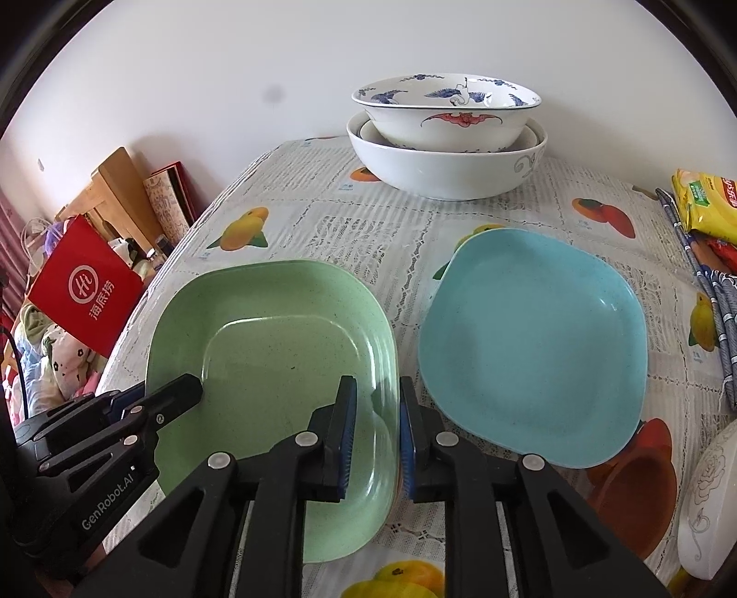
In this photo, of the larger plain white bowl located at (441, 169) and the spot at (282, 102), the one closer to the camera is the larger plain white bowl located at (441, 169).
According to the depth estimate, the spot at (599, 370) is 0.135 m from the camera.
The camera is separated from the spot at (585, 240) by 0.193 m.
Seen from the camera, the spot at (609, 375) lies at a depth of 0.130 m.
